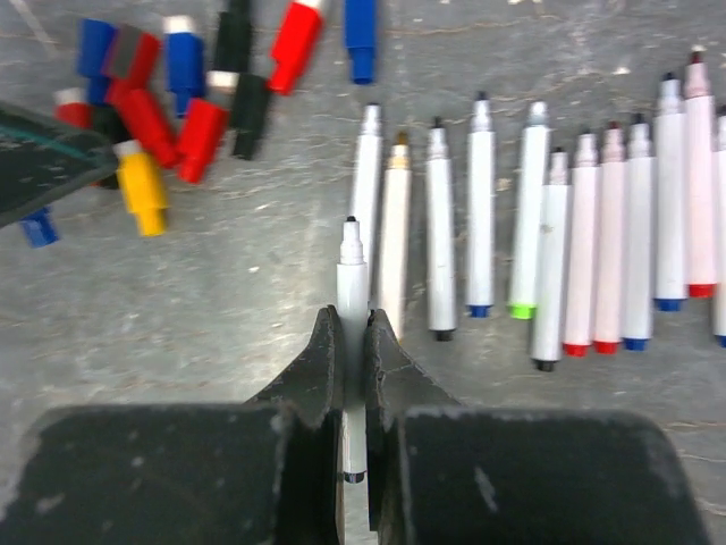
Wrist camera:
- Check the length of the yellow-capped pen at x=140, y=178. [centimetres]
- 4.1cm
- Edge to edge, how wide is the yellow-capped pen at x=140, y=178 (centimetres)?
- 1.8cm
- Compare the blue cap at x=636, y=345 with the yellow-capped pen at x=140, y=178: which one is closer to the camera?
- The blue cap
